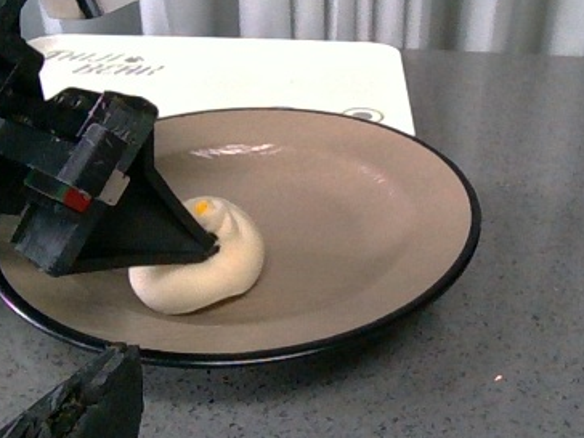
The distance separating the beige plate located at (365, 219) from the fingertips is 24.3 cm.
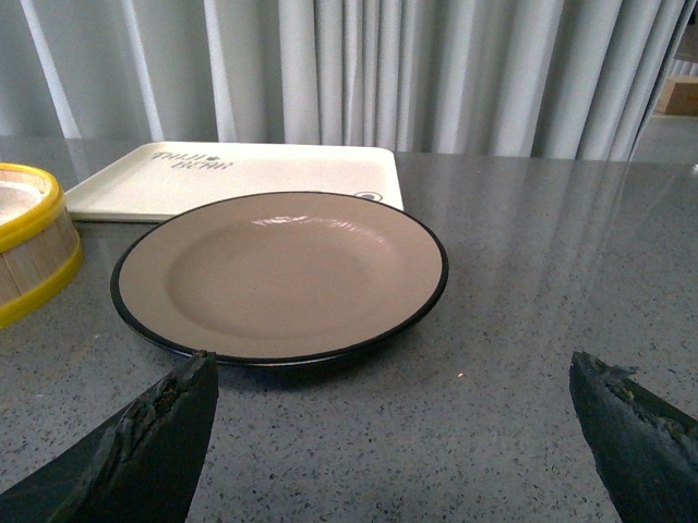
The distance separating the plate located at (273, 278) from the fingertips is 25.5 cm.
